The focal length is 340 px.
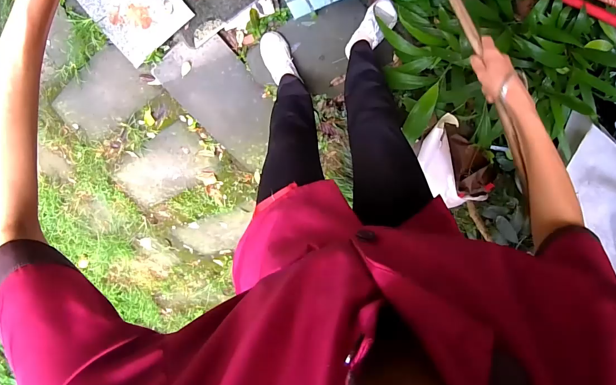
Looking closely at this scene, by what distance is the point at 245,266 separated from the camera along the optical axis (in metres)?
0.51

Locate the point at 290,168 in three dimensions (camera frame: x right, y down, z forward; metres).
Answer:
(-0.034, -0.047, 0.673)

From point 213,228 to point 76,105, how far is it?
94.8cm

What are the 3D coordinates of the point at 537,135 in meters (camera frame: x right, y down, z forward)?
(0.287, -0.064, 0.352)

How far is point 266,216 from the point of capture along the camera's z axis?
1.766ft

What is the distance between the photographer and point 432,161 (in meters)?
0.94

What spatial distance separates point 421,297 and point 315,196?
346 millimetres

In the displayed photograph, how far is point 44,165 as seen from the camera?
156.8cm

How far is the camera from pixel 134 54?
1088 mm

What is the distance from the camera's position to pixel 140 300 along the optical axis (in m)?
2.38

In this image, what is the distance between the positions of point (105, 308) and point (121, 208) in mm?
1712

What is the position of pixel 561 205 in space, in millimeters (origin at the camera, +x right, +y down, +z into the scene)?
(298, 24, 323)

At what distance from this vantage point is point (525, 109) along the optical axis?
0.36 m

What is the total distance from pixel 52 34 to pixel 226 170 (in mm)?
1020

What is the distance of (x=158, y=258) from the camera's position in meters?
2.08

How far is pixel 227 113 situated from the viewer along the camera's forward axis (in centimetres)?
124.3

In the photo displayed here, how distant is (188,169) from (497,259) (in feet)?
4.62

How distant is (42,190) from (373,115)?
6.318 feet
